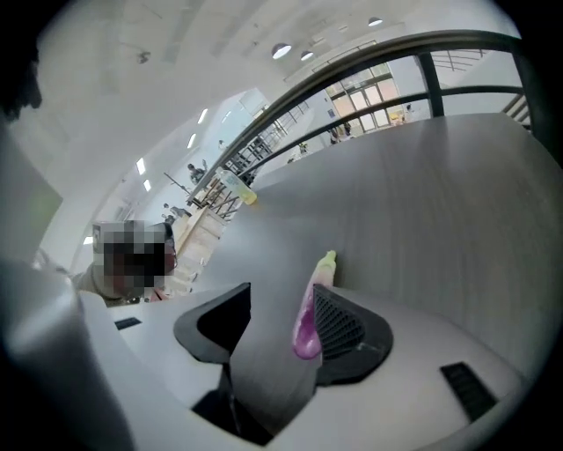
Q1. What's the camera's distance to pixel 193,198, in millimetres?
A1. Looks like 2009 millimetres.

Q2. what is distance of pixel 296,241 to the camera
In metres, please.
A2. It's about 0.301 metres away.

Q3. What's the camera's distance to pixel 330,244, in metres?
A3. Roughly 0.243 metres from the viewpoint.

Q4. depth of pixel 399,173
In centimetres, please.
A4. About 22.1 centimetres from the camera.

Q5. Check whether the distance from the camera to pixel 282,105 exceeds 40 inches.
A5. nope

